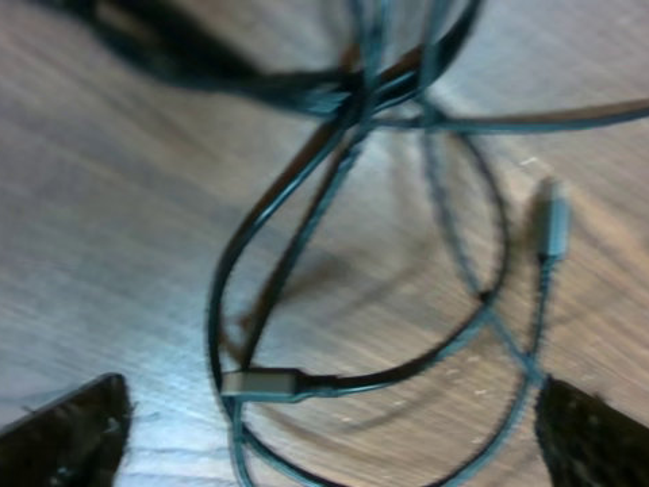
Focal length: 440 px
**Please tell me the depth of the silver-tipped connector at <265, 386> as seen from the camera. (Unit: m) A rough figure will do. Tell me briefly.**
It's roughly 0.17 m from the lens.

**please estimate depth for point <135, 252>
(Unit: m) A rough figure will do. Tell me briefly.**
Roughly 0.16 m from the viewpoint.

